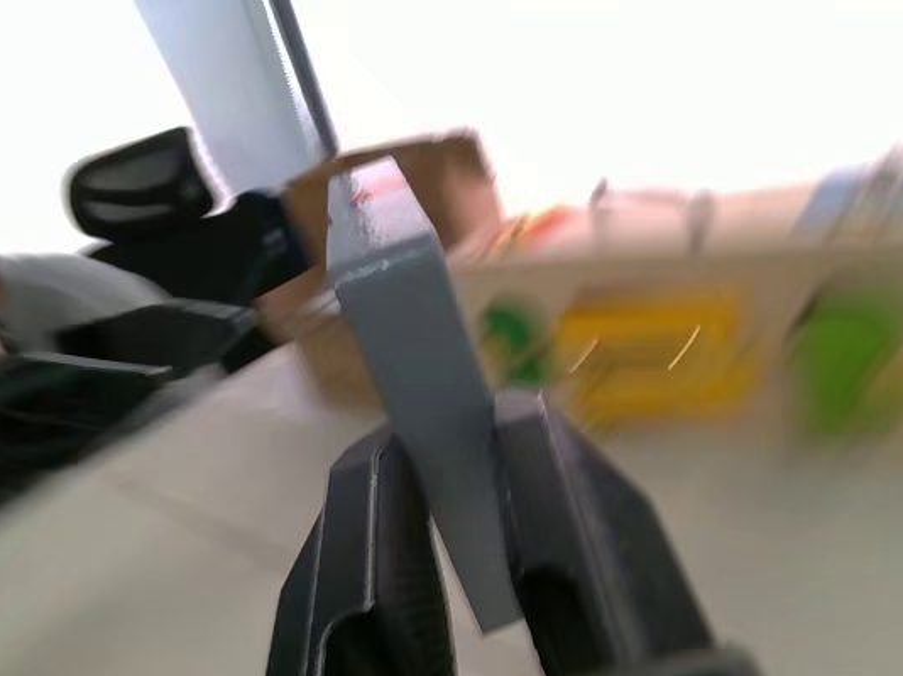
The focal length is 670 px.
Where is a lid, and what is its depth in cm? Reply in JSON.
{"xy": [410, 364], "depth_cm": 9.0}
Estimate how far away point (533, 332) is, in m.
0.42
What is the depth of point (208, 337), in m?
0.19
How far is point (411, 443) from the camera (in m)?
0.09
